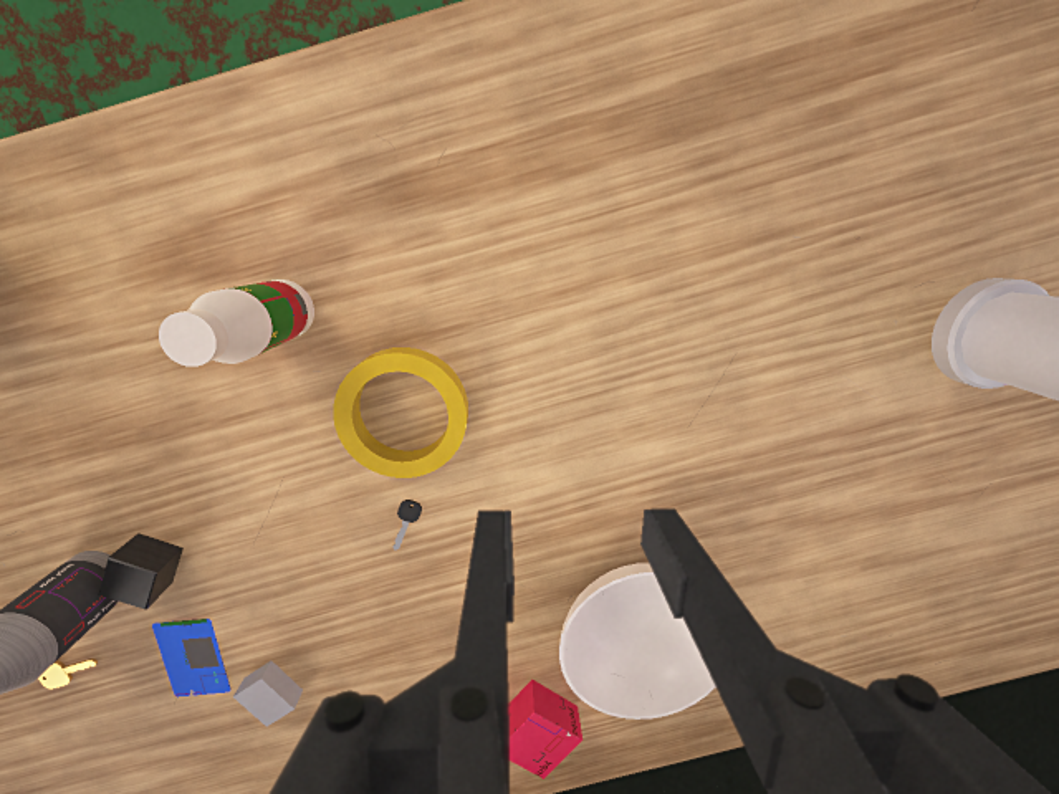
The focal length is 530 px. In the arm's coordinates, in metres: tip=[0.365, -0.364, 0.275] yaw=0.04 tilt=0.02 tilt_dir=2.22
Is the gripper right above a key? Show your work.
Key: pixel (406, 516)
Spot straight below the gripper: (524, 319)
Error right in the picture ≈ -0.102 m
Error up in the picture ≈ -0.176 m
Picture right, in the arm's axes = (cos(yaw), sin(yaw)) = (cos(0.04), sin(0.04)) = (0.999, 0.040)
Picture up, in the arm's axes = (-sin(yaw), cos(yaw)) = (-0.040, 0.999)
Move = error right × picture right + error up × picture up = -0.102 × (0.999, 0.040) + (-0.176) × (-0.040, 0.999) = (-0.095, -0.180) m
New position = tip + move = (0.365, -0.364) + (-0.095, -0.180) = (0.270, -0.544) m
Length of the move = √((-0.095)² + (-0.180)²) = 0.204 m
Lined up (within 0.02 m)? 0.204 ≥ 0.02, so no
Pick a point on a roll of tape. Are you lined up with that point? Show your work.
Roll of tape: pixel (381, 452)
Spot straight below the gripper: (524, 319)
Error right in the picture ≈ -0.116 m
Error up in the picture ≈ -0.109 m
Picture right, in the arm's axes = (cos(yaw), sin(yaw)) = (cos(0.04), sin(0.04)) = (0.999, 0.040)
Picture up, in the arm's axes = (-sin(yaw), cos(yaw)) = (-0.040, 0.999)
Move = error right × picture right + error up × picture up = -0.116 × (0.999, 0.040) + (-0.109) × (-0.040, 0.999) = (-0.112, -0.114) m
New position = tip + move = (0.365, -0.364) + (-0.112, -0.114) = (0.253, -0.478) m
Length of the move = √((-0.112)² + (-0.114)²) = 0.160 m
Lined up (within 0.02 m)? 0.160 ≥ 0.02, so no
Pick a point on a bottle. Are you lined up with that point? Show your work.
Bottle: pixel (237, 323)
Spot straight below the gripper: (524, 319)
Error right in the picture ≈ -0.173 m
Error up in the picture ≈ 0.011 m
Picture right, in the arm's axes = (cos(yaw), sin(yaw)) = (cos(0.04), sin(0.04)) = (0.999, 0.040)
Picture up, in the arm's axes = (-sin(yaw), cos(yaw)) = (-0.040, 0.999)
Move = error right × picture right + error up × picture up = -0.173 × (0.999, 0.040) + 0.011 × (-0.040, 0.999) = (-0.173, 0.004) m
New position = tip + move = (0.365, -0.364) + (-0.173, 0.004) = (0.192, -0.360) m
Length of the move = √((-0.173)² + 0.004²) = 0.173 m
Lined up (within 0.02 m)? 0.173 ≥ 0.02, so no
